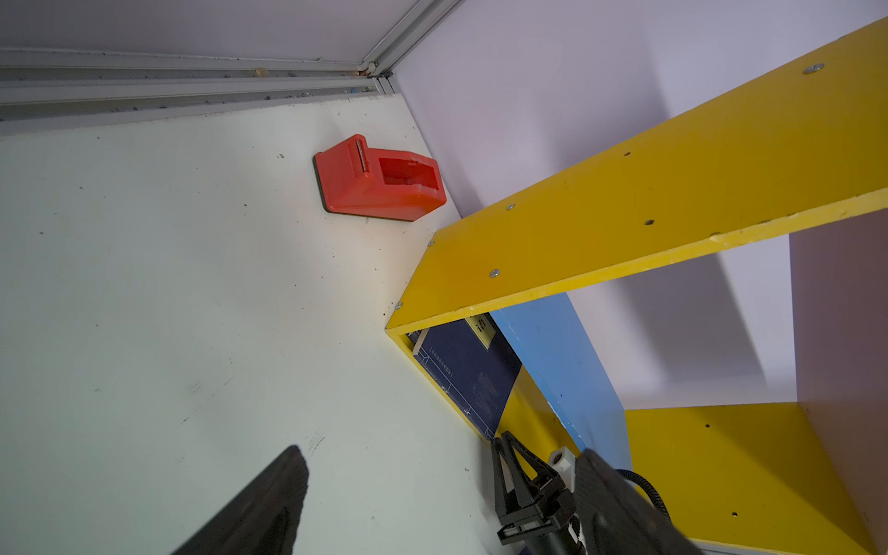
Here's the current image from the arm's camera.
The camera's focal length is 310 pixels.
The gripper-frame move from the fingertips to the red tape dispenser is 0.07 m to the left, 0.03 m up and 0.27 m forward.
